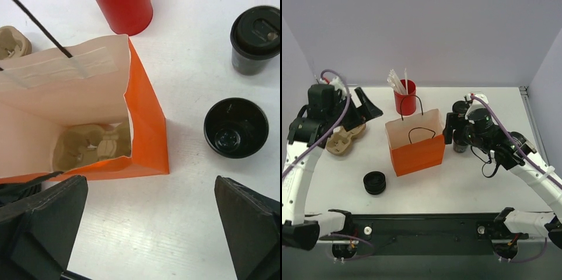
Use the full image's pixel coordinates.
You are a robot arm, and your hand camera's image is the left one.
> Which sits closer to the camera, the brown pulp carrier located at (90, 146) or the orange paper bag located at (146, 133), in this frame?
orange paper bag
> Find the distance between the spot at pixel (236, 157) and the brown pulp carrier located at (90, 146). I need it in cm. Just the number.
28
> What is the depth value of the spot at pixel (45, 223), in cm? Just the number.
9
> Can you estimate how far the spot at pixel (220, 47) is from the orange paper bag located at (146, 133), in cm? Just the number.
31
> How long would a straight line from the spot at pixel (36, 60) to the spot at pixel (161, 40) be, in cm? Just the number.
33
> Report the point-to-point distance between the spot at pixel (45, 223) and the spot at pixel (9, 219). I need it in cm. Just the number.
2
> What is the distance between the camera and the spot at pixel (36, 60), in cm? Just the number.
23
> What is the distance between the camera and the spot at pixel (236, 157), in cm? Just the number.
32
